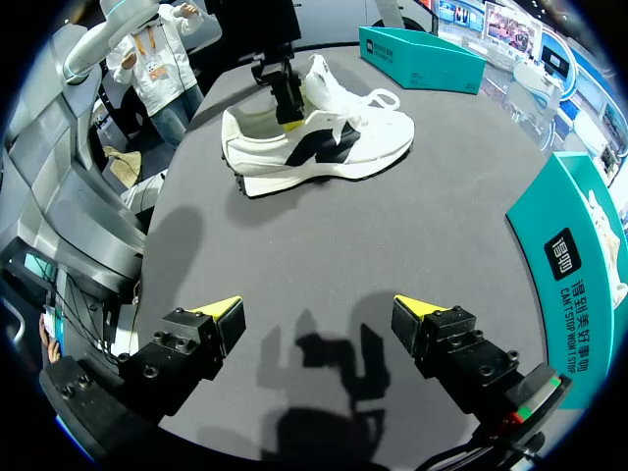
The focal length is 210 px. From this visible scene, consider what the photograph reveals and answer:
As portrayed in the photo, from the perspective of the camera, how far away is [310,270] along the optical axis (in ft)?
0.768

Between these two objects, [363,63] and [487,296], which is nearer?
[487,296]

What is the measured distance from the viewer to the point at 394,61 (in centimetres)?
41.0

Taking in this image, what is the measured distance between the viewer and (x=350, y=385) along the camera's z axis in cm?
16.5

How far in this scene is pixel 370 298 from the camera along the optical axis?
20.9 cm

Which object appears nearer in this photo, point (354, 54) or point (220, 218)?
point (220, 218)

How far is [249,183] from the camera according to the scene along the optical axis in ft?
0.906

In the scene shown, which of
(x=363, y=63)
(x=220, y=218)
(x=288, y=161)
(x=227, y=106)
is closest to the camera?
(x=288, y=161)

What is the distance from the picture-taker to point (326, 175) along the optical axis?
11.50 inches

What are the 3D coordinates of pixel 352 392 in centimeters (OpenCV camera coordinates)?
(3.5, 17.0, 16.0)

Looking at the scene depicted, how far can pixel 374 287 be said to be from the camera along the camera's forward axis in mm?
215

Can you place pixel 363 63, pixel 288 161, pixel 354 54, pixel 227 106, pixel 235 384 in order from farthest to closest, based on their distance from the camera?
pixel 354 54
pixel 363 63
pixel 227 106
pixel 288 161
pixel 235 384

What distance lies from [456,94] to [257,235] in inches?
25.64

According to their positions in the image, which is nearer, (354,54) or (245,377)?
(245,377)

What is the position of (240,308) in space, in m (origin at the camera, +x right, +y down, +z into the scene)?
(-0.046, 0.049, 0.110)

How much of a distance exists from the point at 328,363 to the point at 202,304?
0.557ft

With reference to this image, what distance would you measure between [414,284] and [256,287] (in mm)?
182

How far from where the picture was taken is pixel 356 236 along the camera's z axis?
0.247m

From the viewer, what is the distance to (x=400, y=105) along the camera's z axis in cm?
38.9

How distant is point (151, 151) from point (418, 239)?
8.915 feet

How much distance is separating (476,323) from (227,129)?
378 millimetres

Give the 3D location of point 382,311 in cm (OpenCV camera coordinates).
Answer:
(6.7, 9.1, 20.0)

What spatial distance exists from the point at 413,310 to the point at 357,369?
0.432 feet
